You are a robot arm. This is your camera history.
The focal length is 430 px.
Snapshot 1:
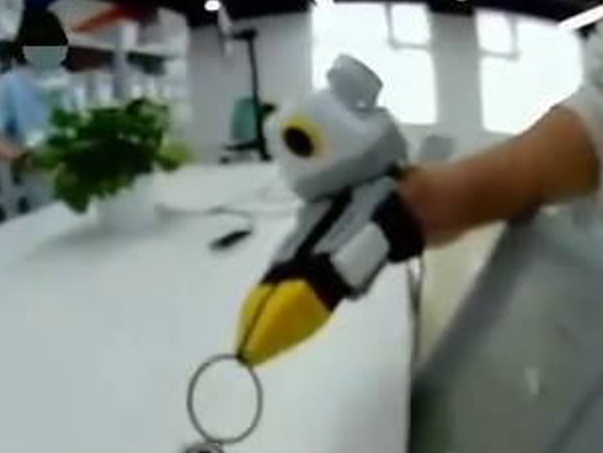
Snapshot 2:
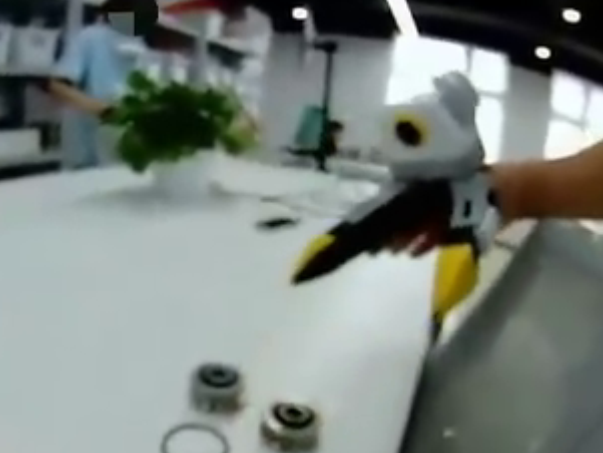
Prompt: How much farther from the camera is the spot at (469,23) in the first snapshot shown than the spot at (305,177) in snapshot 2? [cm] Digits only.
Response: 288

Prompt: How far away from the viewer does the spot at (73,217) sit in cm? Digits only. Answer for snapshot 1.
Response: 111

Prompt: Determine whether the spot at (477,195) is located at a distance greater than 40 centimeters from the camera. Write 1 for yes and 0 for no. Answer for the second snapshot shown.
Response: 0

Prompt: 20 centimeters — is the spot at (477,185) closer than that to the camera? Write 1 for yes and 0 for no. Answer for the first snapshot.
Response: 0

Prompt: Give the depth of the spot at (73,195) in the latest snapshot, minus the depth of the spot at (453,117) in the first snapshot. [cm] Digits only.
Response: -395

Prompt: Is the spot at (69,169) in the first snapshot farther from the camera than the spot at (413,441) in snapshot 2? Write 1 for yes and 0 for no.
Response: 1

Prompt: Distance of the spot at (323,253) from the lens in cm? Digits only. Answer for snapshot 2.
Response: 34

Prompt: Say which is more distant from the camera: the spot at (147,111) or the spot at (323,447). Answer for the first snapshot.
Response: spot at (147,111)

